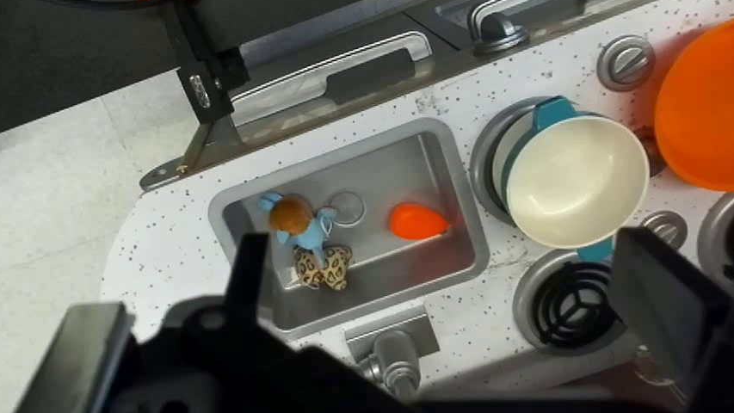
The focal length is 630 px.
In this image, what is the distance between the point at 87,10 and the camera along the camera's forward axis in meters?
0.36

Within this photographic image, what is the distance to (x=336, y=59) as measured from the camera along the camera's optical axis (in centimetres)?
69.5

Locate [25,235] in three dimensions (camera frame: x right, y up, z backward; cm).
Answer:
(-71.5, -6.0, -129.3)

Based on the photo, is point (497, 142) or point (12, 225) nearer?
point (497, 142)

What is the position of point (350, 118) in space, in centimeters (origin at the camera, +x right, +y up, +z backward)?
(-1.6, 8.3, -59.2)

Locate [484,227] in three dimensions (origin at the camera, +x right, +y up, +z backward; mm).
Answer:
(117, -21, -636)

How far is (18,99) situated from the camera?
0.39m

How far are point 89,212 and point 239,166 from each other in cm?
82.0

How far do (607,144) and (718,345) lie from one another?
46.3cm

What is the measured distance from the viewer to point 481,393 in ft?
2.37

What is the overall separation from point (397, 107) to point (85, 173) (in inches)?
35.04

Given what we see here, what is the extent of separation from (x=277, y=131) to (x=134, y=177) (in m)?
0.73

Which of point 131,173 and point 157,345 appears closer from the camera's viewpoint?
point 157,345

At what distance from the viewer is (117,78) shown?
38.5cm

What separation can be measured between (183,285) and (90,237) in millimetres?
770

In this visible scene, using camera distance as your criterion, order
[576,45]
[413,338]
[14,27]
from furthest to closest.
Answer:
[413,338] → [576,45] → [14,27]

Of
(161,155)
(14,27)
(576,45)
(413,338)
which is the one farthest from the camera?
(161,155)

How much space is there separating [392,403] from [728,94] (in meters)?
0.60

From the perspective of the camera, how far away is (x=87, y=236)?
130.4 cm

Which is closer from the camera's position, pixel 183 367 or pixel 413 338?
pixel 183 367

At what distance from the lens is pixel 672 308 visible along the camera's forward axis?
0.14 metres

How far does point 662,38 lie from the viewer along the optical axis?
567 millimetres

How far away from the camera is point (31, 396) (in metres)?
0.09
